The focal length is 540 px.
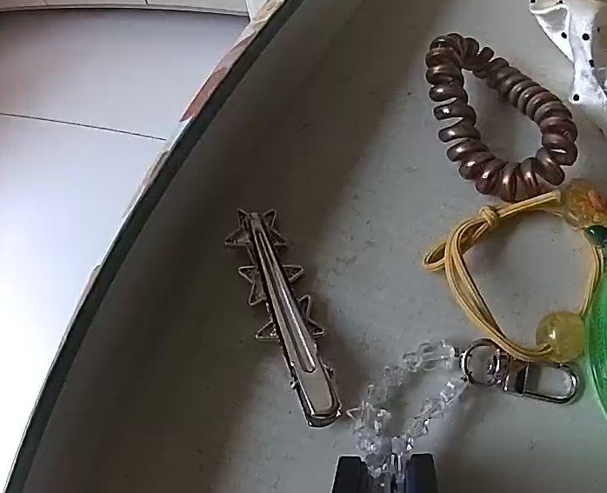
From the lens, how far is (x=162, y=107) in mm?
937

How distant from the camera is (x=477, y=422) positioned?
12.4 centimetres

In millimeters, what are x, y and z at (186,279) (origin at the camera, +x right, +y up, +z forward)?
(-32, -8, 145)

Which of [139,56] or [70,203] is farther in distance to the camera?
[139,56]

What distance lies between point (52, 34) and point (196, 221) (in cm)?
120.3

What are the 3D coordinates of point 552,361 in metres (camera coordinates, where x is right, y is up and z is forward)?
(0.063, -0.028, 0.123)

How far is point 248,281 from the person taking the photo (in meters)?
0.143

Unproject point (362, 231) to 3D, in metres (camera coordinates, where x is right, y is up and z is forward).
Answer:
(0.016, 0.004, 0.149)

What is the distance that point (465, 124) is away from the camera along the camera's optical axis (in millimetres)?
147

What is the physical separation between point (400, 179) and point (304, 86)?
0.047 m

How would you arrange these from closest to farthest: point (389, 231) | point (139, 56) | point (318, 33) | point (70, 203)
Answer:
1. point (389, 231)
2. point (318, 33)
3. point (70, 203)
4. point (139, 56)

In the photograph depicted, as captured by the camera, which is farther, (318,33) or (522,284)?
(318,33)

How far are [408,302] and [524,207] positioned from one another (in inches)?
1.66

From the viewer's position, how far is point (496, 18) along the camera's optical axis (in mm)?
184

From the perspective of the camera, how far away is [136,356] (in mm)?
134

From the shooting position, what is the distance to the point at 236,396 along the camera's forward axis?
0.437ft

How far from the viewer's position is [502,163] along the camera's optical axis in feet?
0.467

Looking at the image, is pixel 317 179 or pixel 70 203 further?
pixel 70 203

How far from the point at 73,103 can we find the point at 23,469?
1.021 meters

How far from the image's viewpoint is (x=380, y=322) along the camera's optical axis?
13.8cm

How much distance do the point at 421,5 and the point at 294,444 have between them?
16.2cm

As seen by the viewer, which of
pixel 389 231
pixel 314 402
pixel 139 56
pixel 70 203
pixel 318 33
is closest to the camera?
pixel 314 402

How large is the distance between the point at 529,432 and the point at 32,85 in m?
1.187
